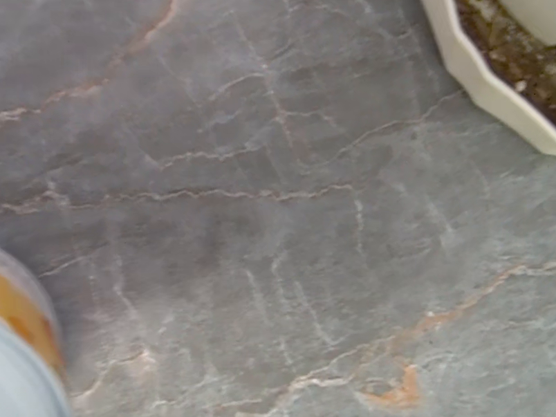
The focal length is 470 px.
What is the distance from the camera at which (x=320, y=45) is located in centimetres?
15.2

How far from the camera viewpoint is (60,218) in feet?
0.448

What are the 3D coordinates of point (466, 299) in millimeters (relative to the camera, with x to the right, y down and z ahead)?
(56, 27, 157)

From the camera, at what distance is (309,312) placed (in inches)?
5.85

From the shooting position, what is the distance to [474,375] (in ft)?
0.514

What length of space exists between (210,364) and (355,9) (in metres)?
0.110

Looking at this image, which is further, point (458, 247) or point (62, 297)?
point (458, 247)

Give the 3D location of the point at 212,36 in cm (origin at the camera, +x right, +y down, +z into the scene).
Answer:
(-2.1, -4.8, 14.7)

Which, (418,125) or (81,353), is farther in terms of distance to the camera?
(418,125)

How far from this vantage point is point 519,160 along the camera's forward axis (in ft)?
0.528

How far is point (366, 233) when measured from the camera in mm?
153

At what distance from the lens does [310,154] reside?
15.0 centimetres

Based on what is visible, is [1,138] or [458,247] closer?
[1,138]

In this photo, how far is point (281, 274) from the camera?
14.8cm

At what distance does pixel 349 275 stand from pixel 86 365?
3.44 inches

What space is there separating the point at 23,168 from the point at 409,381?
13.7 cm

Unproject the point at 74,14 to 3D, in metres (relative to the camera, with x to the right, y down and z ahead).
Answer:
(-0.063, -0.055, 0.140)

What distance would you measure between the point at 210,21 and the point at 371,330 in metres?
0.102

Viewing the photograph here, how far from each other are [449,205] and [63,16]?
130mm

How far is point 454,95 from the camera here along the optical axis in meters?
0.159

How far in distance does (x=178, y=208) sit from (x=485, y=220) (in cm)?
9.4
